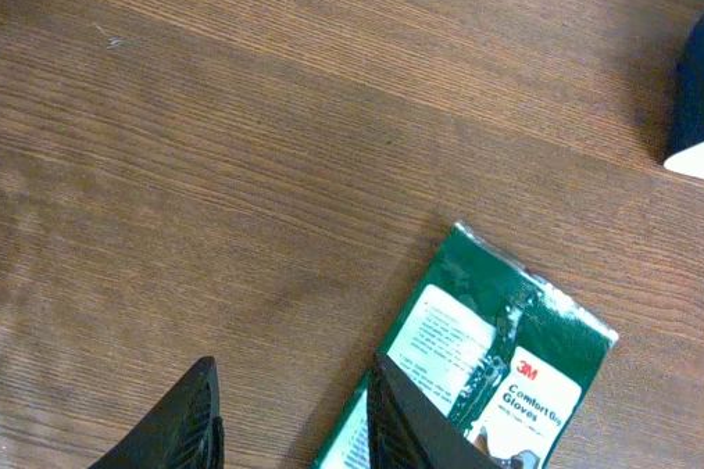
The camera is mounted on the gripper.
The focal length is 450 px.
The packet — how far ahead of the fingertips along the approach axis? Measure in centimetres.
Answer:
15.1 cm
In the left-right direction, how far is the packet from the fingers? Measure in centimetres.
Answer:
12.6 cm to the right
